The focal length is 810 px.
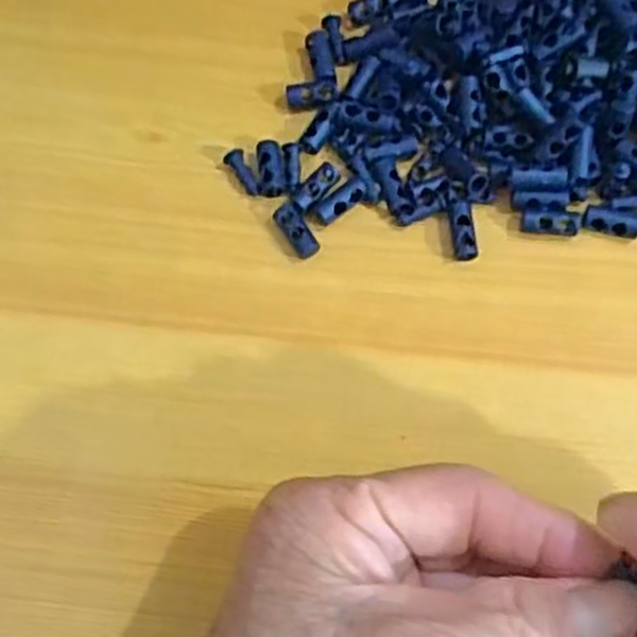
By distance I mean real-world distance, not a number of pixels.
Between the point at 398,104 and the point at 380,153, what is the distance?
0.02m

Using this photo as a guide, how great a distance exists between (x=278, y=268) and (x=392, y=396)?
0.06 m

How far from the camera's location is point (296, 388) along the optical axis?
25.3cm

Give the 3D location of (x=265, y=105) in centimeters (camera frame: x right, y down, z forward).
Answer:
(-1.8, -7.4, 28.6)

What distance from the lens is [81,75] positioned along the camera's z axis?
291 mm

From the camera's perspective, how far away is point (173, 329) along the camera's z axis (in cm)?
26.2

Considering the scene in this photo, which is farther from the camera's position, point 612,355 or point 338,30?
point 338,30

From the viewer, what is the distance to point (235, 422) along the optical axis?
25.2 cm

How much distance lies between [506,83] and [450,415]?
0.367ft

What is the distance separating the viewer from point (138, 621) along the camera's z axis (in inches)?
9.31

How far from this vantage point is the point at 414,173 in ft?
0.89

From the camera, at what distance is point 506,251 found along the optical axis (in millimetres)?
264

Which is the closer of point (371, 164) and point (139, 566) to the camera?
point (139, 566)

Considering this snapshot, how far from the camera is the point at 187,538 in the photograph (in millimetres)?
244

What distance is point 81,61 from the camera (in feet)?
0.96

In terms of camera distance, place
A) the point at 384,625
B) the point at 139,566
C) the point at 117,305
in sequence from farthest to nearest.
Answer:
the point at 117,305
the point at 139,566
the point at 384,625

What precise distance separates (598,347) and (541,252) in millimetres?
36

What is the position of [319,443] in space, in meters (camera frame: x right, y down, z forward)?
(0.000, 0.039, 0.248)

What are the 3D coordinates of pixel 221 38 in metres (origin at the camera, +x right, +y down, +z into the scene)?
(-0.035, -0.100, 0.296)

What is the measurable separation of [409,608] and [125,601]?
0.342 ft

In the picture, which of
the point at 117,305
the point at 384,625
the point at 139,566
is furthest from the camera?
the point at 117,305

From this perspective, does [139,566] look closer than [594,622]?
No

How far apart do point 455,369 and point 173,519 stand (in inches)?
3.88
